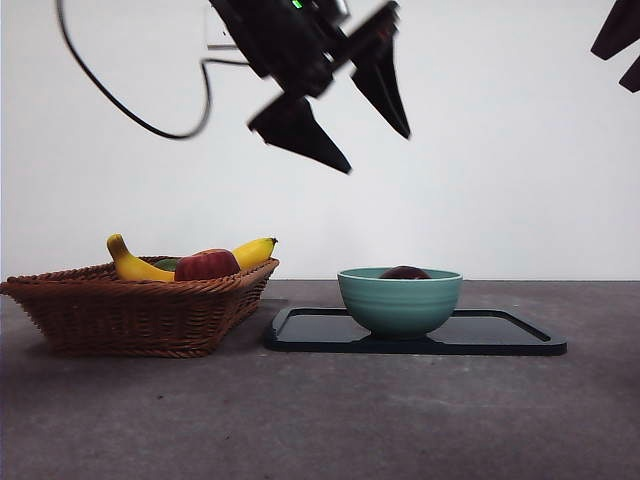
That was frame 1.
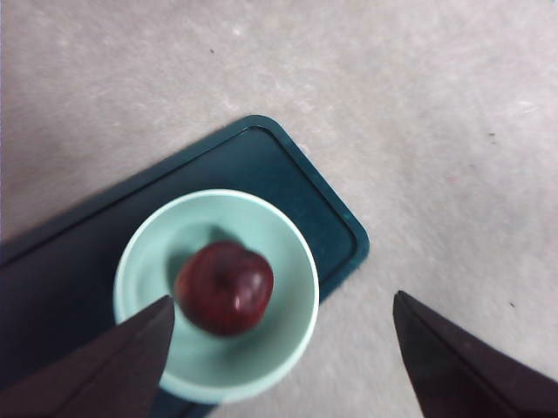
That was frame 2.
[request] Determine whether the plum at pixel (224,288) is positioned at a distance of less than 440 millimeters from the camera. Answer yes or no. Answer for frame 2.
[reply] Yes
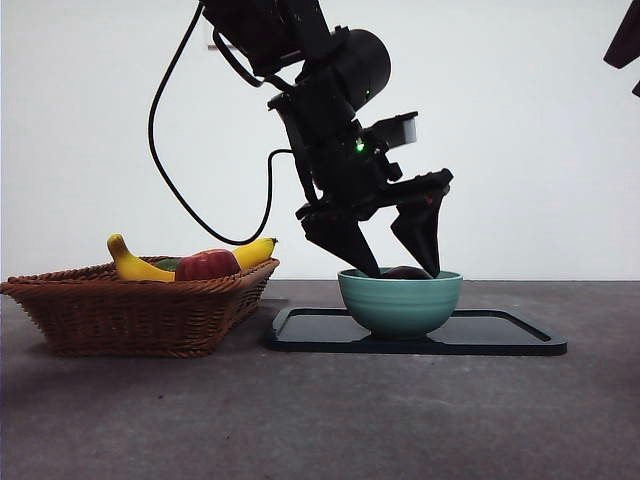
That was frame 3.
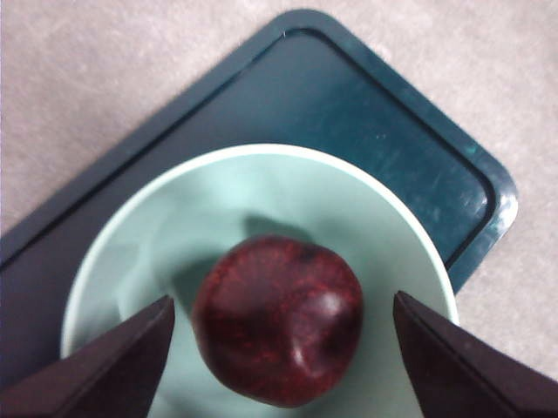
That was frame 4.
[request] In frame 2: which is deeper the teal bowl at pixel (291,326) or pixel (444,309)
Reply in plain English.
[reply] Of the pair the teal bowl at pixel (291,326) and pixel (444,309), the one farther out is pixel (444,309).
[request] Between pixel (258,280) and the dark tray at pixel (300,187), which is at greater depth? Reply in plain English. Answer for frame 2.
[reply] Of pixel (258,280) and the dark tray at pixel (300,187), the one sitting further away is the dark tray at pixel (300,187).
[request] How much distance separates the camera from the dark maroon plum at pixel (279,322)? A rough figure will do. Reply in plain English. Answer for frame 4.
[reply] The camera is separated from the dark maroon plum at pixel (279,322) by 121 millimeters.
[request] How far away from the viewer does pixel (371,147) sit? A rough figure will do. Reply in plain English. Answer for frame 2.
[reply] The z-distance from the camera to pixel (371,147) is 396 millimeters.
